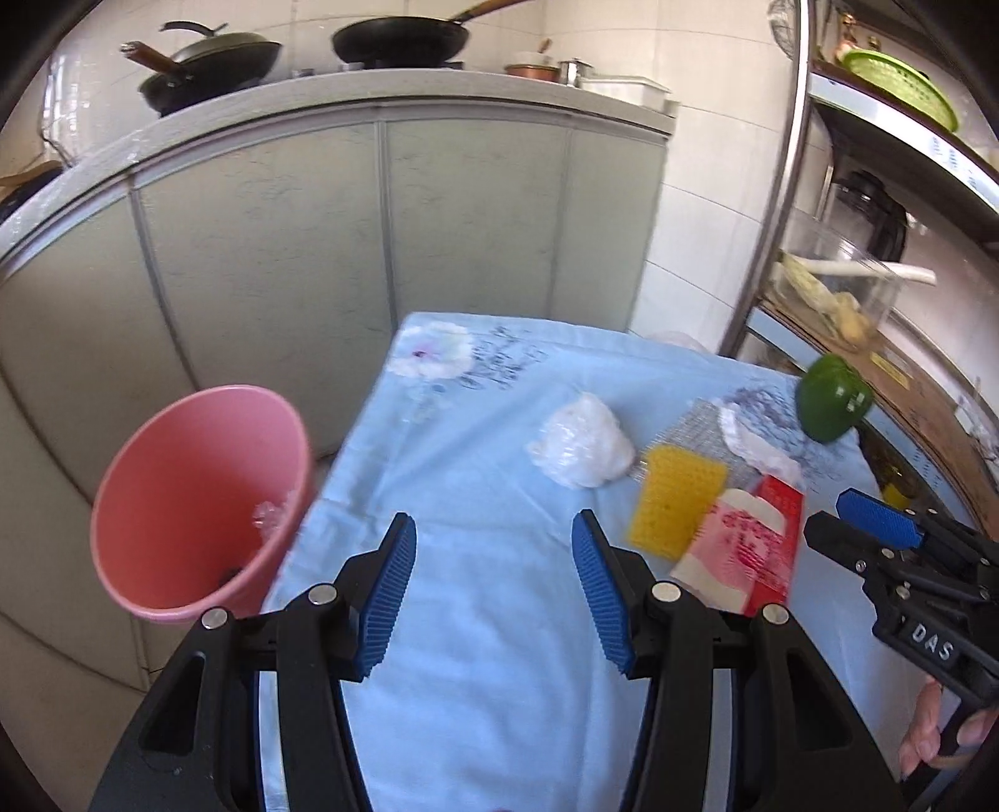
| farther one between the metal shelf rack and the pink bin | The metal shelf rack |
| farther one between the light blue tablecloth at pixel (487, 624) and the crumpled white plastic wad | The crumpled white plastic wad |
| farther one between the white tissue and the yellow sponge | The white tissue |
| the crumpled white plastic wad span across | 5.8 centimeters |
